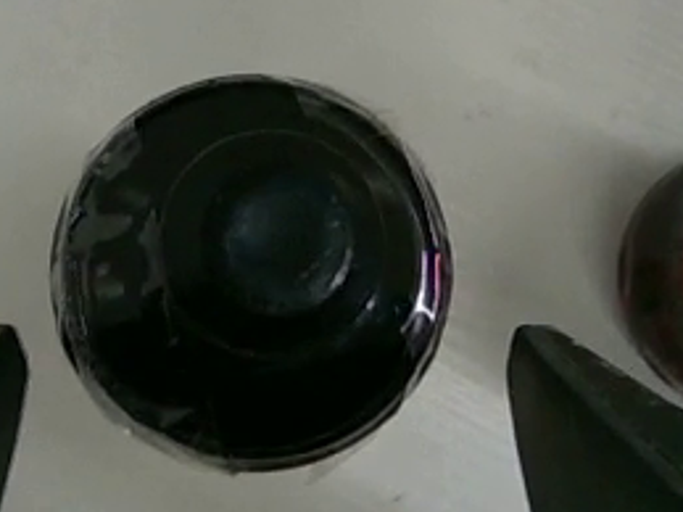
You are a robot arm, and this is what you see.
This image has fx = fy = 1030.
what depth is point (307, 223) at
Approximately 113 millimetres.
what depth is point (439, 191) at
Approximately 261 millimetres.
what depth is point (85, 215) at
Approximately 142 millimetres.
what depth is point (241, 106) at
Approximately 139 millimetres.
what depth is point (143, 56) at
Approximately 257 millimetres.
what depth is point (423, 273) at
Approximately 147 millimetres.
